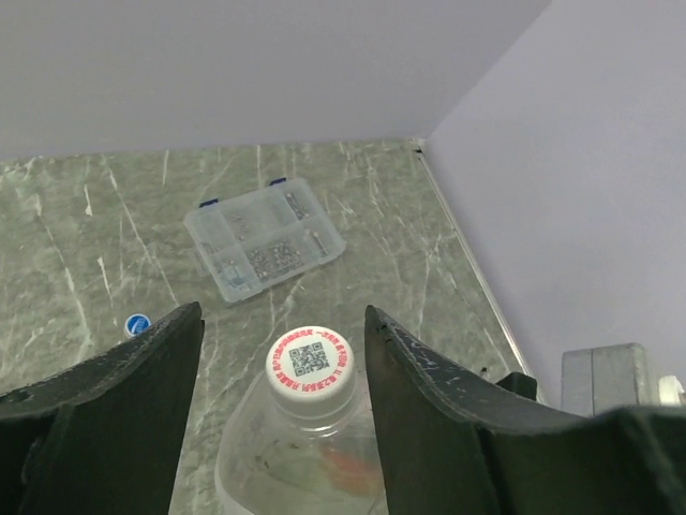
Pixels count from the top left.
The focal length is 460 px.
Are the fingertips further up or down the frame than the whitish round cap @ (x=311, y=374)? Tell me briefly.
In the frame, the fingertips appear further up.
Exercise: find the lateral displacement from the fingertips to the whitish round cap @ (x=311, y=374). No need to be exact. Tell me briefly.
About 1cm to the right.
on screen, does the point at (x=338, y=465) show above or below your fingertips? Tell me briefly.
The point at (x=338, y=465) appears below the fingertips in the photo.
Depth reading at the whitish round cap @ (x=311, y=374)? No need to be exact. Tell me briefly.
15cm or so.
